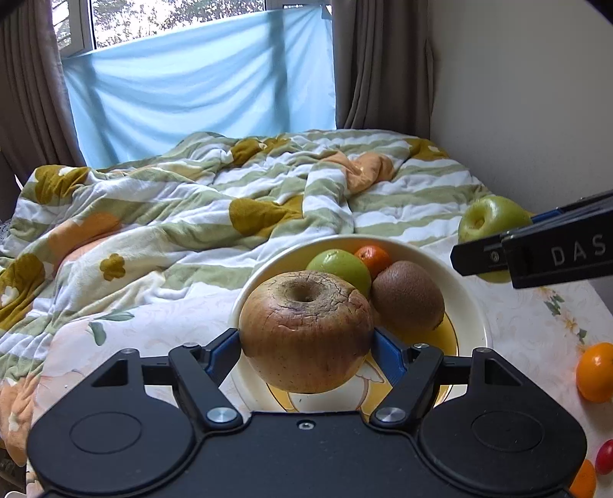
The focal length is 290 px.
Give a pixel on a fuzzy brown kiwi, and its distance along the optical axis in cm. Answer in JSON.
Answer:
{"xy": [408, 301], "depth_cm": 19.8}

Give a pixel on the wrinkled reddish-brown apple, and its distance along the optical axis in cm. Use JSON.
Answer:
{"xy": [306, 329], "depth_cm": 11.4}

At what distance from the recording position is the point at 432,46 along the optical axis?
86.5 centimetres

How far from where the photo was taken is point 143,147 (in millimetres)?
1131

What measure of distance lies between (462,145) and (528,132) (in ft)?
1.181

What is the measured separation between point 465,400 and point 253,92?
137.9 cm

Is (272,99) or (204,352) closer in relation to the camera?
(204,352)

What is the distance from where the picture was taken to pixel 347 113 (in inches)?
46.42

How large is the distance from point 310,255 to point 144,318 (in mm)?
171

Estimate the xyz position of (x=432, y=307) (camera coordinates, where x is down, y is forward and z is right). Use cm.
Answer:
(3.0, 19.7, 9.4)

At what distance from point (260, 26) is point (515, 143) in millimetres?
1114

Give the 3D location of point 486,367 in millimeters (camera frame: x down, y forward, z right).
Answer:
(36, 83, 65)

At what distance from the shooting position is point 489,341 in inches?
6.79

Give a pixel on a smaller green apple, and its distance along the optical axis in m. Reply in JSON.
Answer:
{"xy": [339, 266], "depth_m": 0.208}

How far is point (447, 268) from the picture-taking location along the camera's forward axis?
8.82 inches

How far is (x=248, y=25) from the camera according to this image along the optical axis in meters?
0.887

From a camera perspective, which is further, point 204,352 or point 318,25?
point 318,25

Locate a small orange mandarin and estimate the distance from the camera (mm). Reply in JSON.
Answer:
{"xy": [373, 256], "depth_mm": 233}

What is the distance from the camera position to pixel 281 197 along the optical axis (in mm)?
706

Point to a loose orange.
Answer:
(595, 371)

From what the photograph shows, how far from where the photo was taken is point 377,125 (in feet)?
3.911

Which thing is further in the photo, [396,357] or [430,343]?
[430,343]
